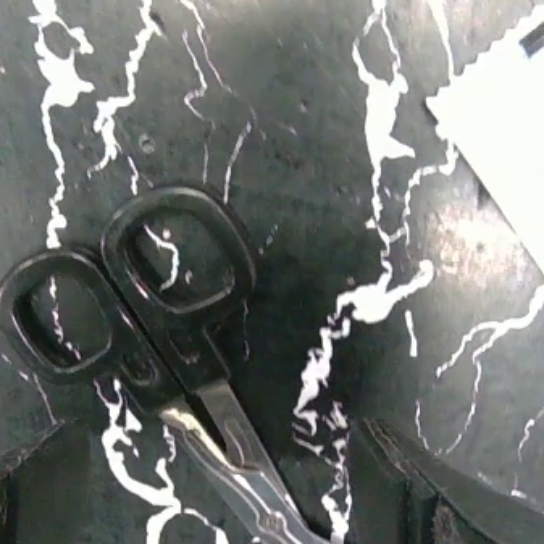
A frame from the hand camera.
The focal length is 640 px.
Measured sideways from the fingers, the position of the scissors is 0.5 inches to the left.
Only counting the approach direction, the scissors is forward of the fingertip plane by 0.6 inches.
